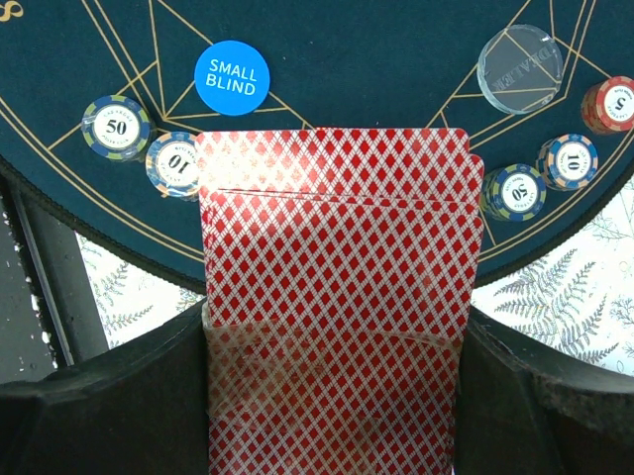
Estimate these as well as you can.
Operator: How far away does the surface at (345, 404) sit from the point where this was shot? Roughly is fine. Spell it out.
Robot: Eleven centimetres.
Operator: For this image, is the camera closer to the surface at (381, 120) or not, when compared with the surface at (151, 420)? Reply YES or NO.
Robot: NO.
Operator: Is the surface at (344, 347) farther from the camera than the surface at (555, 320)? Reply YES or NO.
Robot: NO.
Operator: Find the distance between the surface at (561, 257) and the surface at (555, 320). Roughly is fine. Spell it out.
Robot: Five centimetres.
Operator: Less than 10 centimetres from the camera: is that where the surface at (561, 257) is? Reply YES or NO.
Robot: NO.
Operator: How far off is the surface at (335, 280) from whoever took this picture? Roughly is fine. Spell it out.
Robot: Ten centimetres.
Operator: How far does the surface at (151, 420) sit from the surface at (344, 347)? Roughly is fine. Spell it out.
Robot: Five centimetres.
